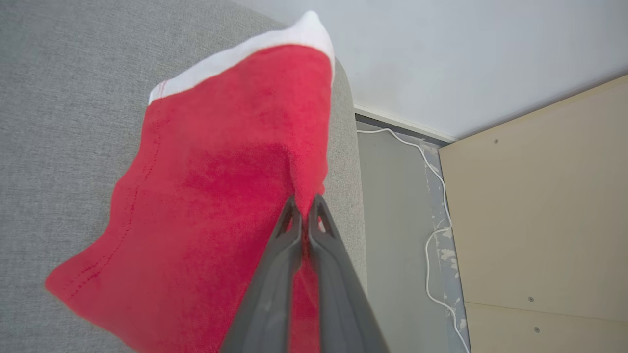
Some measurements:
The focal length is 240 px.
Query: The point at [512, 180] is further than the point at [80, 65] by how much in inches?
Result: 22
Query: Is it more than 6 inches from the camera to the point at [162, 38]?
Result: Yes.
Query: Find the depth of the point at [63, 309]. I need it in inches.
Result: 6
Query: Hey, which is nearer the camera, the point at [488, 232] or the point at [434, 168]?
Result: point at [488, 232]
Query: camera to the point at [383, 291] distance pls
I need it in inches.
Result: 27
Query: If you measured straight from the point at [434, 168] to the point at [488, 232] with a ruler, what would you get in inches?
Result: 11
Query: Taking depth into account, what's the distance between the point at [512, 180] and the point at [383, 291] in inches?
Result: 21
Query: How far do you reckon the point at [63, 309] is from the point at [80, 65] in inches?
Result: 7
